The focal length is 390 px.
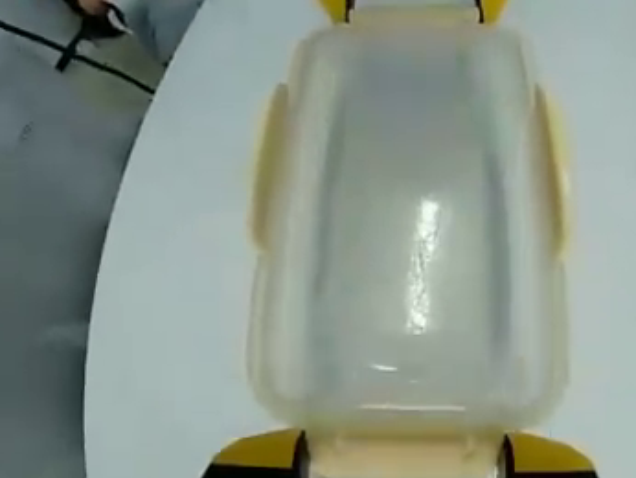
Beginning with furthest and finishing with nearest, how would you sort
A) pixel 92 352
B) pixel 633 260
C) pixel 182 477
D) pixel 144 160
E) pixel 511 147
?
1. pixel 144 160
2. pixel 92 352
3. pixel 182 477
4. pixel 633 260
5. pixel 511 147

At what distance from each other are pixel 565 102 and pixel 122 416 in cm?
38.7

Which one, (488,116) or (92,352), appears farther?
(92,352)

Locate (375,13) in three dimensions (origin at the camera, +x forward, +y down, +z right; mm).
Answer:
(165, -110, 23)

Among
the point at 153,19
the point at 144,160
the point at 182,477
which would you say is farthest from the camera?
the point at 153,19

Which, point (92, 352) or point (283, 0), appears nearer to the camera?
point (92, 352)

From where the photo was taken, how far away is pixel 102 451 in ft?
0.73

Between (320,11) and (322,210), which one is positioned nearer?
(322,210)

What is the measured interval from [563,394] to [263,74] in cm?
30.6

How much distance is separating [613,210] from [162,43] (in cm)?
82.1

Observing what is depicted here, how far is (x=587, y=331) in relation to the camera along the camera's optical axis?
0.588 ft

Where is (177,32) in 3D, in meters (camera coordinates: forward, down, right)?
(0.659, -0.402, -0.299)

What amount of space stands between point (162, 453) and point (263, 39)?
32.5 centimetres

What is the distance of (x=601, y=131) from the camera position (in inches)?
8.44

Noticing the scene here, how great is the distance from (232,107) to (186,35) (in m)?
0.13

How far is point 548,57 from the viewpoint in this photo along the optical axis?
24.3cm

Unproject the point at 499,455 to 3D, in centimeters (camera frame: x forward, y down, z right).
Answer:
(9.2, 6.4, 5.0)

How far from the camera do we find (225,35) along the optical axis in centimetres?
31.8

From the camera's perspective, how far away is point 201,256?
24.7 cm

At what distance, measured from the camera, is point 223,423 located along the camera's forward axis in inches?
8.29

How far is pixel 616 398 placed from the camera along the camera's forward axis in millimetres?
162

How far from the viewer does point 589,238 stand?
19.5 cm

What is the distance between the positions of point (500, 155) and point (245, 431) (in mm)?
205
